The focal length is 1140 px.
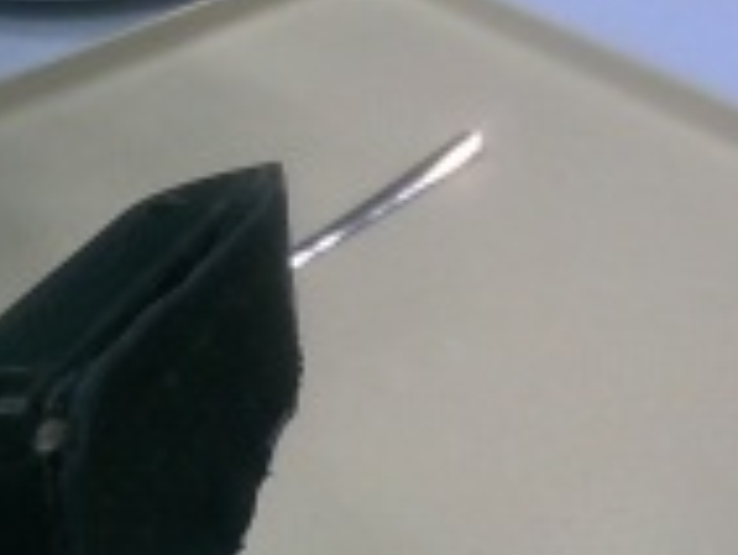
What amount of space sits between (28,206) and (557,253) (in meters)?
0.155

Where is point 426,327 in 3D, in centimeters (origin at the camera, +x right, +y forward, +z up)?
(1.6, 30.0, -1.3)

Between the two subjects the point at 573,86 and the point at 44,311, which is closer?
the point at 44,311

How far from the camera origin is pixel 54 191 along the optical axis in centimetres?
36.3

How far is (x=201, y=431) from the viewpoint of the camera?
0.084 m

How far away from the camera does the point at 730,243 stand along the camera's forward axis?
31.0cm

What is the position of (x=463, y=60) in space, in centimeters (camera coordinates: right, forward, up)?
(3.4, 40.0, 7.7)

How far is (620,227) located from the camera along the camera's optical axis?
1.054 feet

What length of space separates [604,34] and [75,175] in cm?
18.5

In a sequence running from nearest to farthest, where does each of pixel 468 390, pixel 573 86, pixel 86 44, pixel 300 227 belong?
pixel 468 390 → pixel 300 227 → pixel 573 86 → pixel 86 44

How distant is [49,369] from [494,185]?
278mm

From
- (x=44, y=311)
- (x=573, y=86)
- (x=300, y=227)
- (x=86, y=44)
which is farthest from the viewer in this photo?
(x=86, y=44)

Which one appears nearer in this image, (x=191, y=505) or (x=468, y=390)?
(x=191, y=505)

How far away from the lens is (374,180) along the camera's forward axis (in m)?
0.352

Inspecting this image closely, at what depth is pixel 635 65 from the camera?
0.369 meters

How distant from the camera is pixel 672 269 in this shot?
30.4cm

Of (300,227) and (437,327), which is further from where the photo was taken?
(300,227)

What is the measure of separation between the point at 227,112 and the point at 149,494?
319 mm

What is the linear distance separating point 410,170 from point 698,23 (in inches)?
5.43

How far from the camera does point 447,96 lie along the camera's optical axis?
15.09 inches

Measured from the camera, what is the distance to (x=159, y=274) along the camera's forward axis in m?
0.082

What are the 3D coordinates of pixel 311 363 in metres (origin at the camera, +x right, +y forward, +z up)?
(-0.012, 0.296, -0.021)

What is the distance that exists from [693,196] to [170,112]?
0.174 metres
